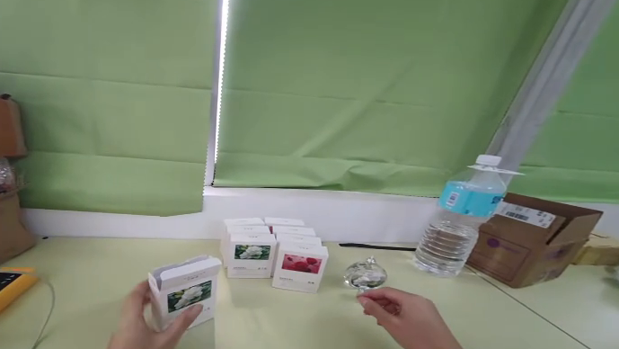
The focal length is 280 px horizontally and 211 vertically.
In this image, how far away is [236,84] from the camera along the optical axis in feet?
1.984

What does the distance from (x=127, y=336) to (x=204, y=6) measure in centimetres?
62.4

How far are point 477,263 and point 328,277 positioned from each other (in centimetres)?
33.3

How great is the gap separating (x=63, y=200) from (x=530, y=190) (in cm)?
120.5

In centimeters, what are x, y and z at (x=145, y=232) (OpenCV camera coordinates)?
(-35.7, 16.6, 54.2)

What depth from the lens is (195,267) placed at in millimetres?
317

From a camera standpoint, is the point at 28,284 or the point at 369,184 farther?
the point at 369,184

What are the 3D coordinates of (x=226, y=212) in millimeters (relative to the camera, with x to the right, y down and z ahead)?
(-183, 111, 581)

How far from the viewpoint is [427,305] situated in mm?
353

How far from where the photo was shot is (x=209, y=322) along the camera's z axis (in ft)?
1.213

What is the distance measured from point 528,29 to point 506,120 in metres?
0.236

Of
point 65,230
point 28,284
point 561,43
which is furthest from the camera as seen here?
point 561,43

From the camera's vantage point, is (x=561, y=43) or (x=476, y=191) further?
(x=561, y=43)

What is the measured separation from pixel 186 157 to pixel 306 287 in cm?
38.5

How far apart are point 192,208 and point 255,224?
15.1 centimetres

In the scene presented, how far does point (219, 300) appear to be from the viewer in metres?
0.422

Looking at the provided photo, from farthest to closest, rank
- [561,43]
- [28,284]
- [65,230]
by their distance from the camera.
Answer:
[561,43]
[65,230]
[28,284]

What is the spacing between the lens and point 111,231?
0.528 meters

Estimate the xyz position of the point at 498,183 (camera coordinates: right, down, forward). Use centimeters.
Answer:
(31.5, 2.3, 56.3)

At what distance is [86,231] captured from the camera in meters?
0.513

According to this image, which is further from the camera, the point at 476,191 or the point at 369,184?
the point at 369,184

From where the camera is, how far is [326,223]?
0.664m

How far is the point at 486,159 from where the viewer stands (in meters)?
0.564
